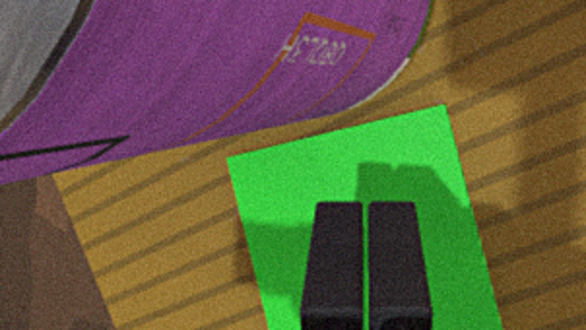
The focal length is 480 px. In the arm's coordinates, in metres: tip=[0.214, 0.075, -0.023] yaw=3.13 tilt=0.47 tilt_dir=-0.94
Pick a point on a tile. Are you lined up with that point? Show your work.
Tile: pixel (367, 173)
Going straight down, the gripper lands at: (392, 217)
Error right in the picture ≈ -0.007 m
Error up in the picture ≈ 0.012 m
Picture right, in the arm's axes = (cos(yaw), sin(yaw)) = (cos(3.13), sin(3.13)) = (-1.000, 0.012)
Picture up, in the arm's axes = (-sin(yaw), cos(yaw)) = (-0.012, -1.000)
Move = error right × picture right + error up × picture up = -0.007 × (-1.000, 0.012) + 0.012 × (-0.012, -1.000) = (0.007, -0.012) m
Goal = tip + move = (0.214, 0.075) + (0.007, -0.012) = (0.221, 0.063) m
Distance to move = √(0.007² + (-0.012)²) = 0.014 m
Lined up (within 0.02 m)? 0.014 < 0.02, so yes
